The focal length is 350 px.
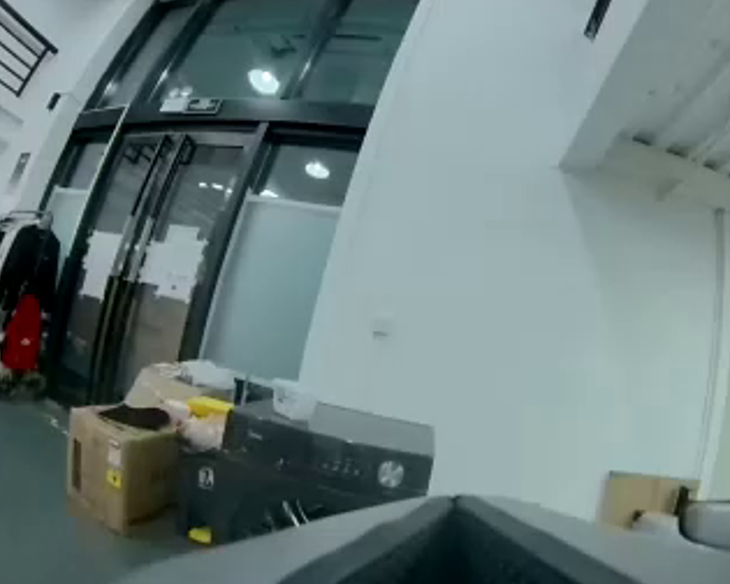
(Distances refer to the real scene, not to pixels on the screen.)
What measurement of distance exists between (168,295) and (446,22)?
2.878 metres

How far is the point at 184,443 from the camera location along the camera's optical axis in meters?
1.523

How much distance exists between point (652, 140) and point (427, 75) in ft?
4.928

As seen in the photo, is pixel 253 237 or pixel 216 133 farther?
pixel 216 133

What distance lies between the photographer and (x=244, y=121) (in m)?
2.734

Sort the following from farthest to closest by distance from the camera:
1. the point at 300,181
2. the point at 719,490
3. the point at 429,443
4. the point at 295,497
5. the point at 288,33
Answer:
the point at 288,33, the point at 300,181, the point at 719,490, the point at 429,443, the point at 295,497

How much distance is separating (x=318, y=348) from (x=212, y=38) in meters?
3.778

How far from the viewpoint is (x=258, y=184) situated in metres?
2.719

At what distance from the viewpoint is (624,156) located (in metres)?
1.655

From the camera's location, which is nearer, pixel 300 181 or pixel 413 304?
pixel 413 304

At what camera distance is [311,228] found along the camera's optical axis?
8.067ft

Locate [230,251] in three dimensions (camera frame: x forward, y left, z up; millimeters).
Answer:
(2575, 978, 299)

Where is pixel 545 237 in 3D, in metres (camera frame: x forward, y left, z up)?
(1.745, -0.976, 0.320)

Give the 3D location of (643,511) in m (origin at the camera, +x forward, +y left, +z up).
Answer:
(1.259, -1.429, -1.172)

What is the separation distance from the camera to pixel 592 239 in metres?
1.684

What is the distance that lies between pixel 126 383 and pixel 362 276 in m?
2.173

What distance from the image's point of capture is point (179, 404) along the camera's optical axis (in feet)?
5.822

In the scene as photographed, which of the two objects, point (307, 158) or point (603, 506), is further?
point (307, 158)

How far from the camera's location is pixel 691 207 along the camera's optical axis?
1590 millimetres

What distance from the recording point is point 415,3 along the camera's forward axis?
2.965 m

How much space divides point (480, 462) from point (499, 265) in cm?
105.2

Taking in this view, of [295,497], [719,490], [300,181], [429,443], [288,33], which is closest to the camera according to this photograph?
[295,497]

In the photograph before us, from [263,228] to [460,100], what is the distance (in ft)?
5.215
